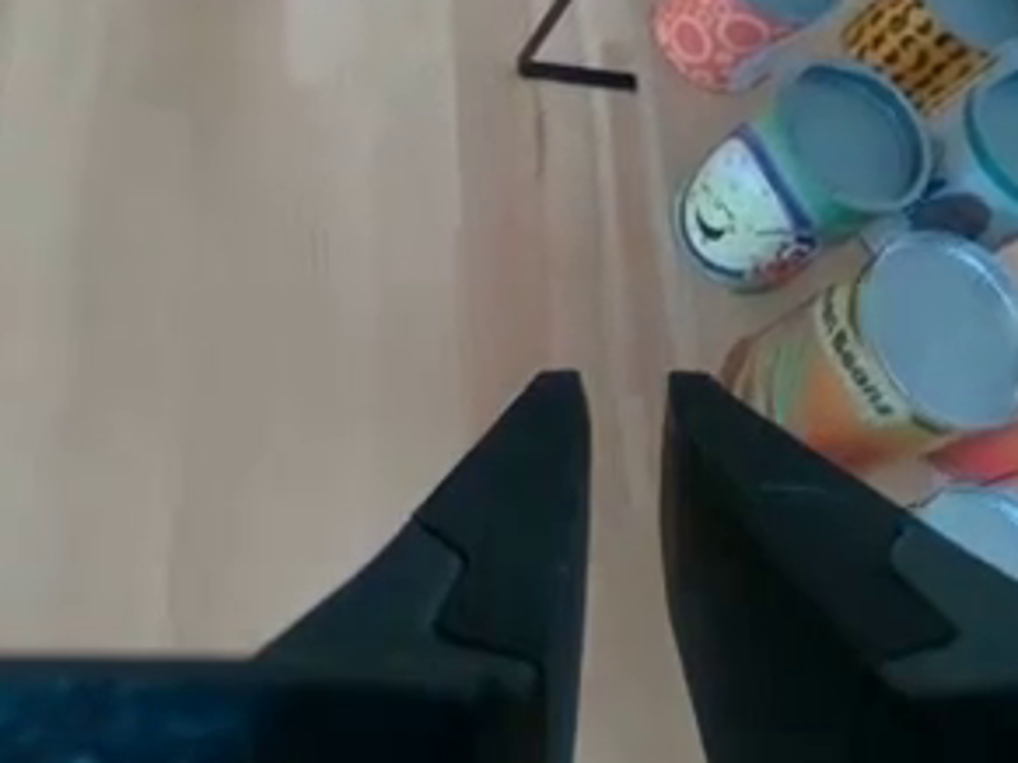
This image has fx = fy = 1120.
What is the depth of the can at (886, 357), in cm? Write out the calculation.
True size ≈ 6.0 cm
Opposite edges: (838, 284), (941, 442)
Size in the image = √((941 − 838)² + (442 − 284)²) = 189 px
Distance from the camera = focal length × true size ÷ size in the image = 1120 × 6.0 ÷ 189 = 35.6 cm
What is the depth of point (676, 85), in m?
0.501
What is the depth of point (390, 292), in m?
0.582
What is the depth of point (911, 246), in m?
0.375
